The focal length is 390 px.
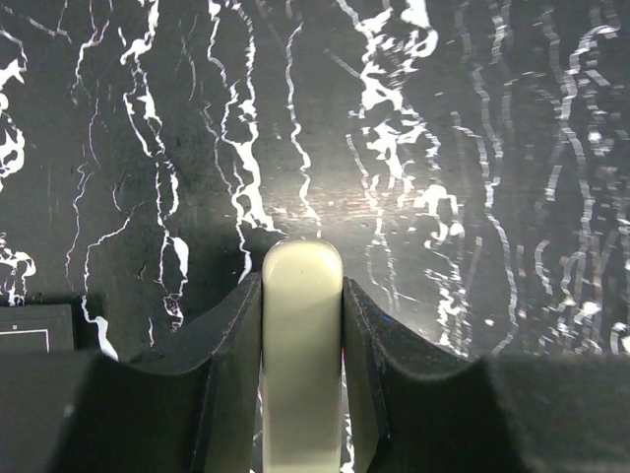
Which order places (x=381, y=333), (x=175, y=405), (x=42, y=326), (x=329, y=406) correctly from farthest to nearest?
(x=42, y=326) → (x=329, y=406) → (x=381, y=333) → (x=175, y=405)

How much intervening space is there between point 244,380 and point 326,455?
6.1cm

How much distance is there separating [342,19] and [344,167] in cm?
10.4

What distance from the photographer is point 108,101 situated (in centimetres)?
25.3

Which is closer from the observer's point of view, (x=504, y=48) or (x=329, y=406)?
(x=329, y=406)

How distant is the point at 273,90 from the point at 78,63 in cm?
12.9

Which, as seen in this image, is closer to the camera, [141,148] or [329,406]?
[329,406]

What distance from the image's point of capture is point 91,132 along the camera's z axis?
0.253 metres

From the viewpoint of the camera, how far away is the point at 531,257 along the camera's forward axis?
0.942ft

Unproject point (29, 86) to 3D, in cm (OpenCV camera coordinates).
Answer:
(-18.2, -10.0, 24.8)

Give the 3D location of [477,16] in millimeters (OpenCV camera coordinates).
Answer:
(124, -163, 279)

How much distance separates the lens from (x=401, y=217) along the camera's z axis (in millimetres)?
276

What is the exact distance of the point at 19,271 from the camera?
25.0 cm

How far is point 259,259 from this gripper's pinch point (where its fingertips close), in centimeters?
12.0

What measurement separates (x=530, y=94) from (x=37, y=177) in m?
0.351

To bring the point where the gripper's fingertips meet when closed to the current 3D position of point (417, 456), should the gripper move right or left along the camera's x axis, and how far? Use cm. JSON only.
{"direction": "right", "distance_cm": 1.9}

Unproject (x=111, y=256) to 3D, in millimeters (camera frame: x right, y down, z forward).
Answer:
(-131, 11, 256)

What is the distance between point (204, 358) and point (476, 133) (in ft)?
0.892

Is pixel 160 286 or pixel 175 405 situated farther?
pixel 160 286

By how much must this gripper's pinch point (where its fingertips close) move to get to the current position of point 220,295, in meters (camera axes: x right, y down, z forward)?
(-0.058, 0.020, 0.114)

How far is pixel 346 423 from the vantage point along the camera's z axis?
0.900 ft

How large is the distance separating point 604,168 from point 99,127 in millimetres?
368

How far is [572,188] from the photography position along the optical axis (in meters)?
0.290

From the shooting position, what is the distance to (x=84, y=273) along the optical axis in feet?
0.833

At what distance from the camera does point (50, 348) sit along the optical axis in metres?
0.233

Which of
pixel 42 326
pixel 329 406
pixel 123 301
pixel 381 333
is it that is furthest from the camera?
pixel 123 301

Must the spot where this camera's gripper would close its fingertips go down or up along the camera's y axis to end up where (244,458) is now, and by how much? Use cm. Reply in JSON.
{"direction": "down", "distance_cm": 4.1}
